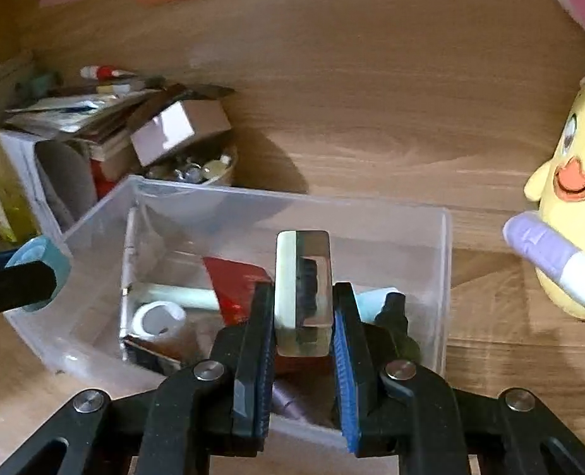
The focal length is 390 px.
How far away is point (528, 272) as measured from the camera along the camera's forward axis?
0.280 m

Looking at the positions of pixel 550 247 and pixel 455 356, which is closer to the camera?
pixel 550 247

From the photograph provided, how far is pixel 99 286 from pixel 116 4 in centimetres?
30.5

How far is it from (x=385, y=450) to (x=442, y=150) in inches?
12.30

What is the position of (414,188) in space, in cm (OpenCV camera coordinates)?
(11.8, -4.6, 36.3)

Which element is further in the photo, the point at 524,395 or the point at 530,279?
the point at 530,279

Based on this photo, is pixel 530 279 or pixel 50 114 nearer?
pixel 530 279

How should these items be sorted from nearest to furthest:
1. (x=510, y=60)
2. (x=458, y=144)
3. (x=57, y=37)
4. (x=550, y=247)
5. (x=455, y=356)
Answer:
(x=550, y=247)
(x=455, y=356)
(x=510, y=60)
(x=458, y=144)
(x=57, y=37)

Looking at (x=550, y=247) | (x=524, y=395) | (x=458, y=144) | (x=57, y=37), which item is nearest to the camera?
(x=524, y=395)

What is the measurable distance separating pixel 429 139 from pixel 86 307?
32.3 centimetres

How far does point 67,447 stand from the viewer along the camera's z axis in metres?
0.055

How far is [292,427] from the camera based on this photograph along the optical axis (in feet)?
0.462

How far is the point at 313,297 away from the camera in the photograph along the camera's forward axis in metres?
0.109

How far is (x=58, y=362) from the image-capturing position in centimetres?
23.9

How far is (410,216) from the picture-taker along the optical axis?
0.248m

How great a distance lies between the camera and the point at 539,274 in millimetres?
235

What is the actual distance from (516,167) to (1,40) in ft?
2.186

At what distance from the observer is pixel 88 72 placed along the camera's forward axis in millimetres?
399

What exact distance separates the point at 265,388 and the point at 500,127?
0.314 meters

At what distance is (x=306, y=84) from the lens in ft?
1.113

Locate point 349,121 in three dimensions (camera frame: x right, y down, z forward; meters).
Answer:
(0.053, -0.107, 0.348)

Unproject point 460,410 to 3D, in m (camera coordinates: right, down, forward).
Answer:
(0.035, 0.037, 0.071)

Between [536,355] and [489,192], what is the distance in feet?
0.567
